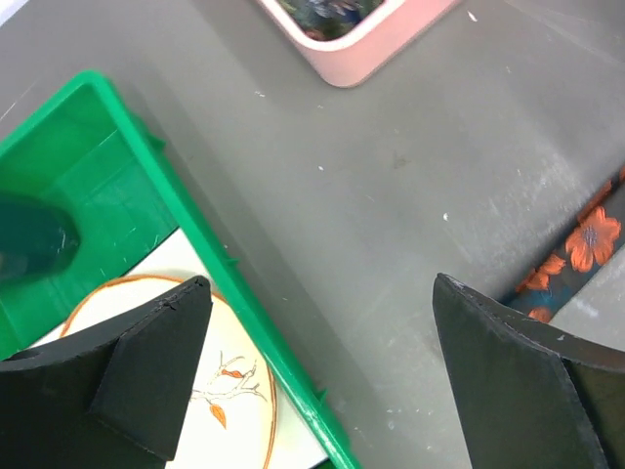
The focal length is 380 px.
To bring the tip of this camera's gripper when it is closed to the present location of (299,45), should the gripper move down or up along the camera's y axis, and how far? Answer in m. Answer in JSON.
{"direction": "up", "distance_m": 0.143}

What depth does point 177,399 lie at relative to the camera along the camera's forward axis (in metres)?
0.116

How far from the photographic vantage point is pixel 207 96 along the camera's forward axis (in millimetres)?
342

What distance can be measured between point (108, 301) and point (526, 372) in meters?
0.313

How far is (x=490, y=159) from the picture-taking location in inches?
11.50

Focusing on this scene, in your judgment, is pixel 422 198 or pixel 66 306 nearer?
pixel 422 198

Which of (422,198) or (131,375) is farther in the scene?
(422,198)

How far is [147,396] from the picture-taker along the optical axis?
0.097 metres

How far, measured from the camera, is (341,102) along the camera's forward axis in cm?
31.8

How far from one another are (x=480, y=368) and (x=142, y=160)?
26.4 cm

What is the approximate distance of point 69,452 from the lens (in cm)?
7.1

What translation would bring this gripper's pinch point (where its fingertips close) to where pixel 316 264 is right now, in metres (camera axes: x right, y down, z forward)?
(-0.001, 0.005, 0.165)

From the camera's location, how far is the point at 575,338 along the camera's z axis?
0.086 m

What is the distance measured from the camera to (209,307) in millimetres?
149

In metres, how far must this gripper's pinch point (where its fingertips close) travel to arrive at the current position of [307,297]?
0.169

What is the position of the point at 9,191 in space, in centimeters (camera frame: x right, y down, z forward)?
(-27.4, -3.9, 33.5)

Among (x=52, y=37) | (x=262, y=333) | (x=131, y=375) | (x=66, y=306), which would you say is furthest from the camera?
(x=52, y=37)

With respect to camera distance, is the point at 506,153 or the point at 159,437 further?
the point at 506,153

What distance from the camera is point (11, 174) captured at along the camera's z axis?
1.065 feet

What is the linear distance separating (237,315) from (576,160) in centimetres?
27.1

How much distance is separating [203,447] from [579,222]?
33.2 cm

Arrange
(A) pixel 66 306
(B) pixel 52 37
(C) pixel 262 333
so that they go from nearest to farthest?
(C) pixel 262 333 → (A) pixel 66 306 → (B) pixel 52 37

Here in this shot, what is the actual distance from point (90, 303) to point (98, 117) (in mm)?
159

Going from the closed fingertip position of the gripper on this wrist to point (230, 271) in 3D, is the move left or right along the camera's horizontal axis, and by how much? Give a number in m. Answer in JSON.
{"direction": "left", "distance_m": 0.063}

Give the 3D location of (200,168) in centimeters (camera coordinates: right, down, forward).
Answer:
(-10.4, -5.9, 34.0)

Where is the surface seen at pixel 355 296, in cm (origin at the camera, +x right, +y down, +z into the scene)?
(3.1, 4.9, 30.7)

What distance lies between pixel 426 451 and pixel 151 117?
369mm
